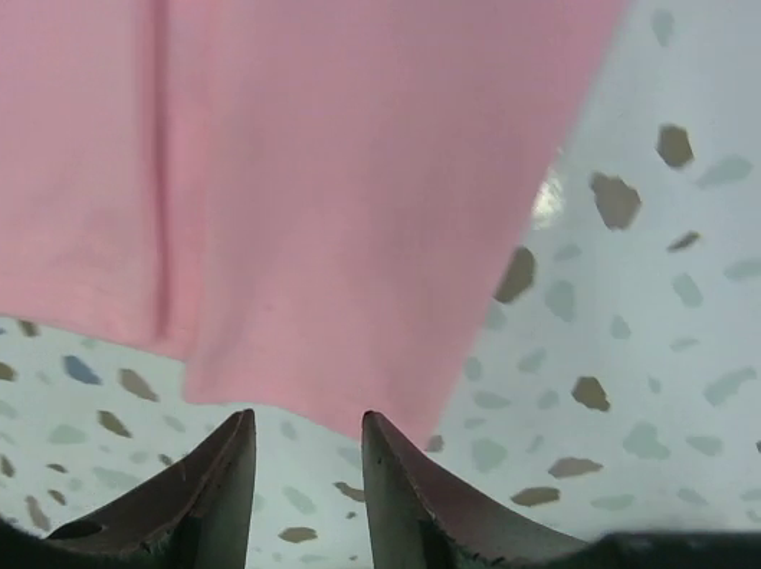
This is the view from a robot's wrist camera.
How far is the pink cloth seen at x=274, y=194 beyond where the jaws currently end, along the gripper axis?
around 81 millimeters
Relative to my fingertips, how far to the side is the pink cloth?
12 millimeters left
